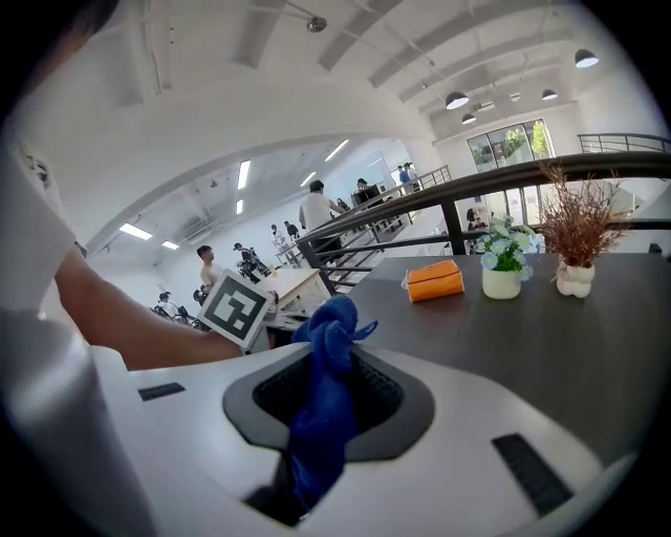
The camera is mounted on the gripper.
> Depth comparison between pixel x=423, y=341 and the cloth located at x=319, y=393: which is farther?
Pixel x=423, y=341.
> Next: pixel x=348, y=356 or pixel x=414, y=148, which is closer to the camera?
Pixel x=348, y=356.
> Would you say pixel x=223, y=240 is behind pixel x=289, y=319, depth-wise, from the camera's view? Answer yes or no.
Yes.
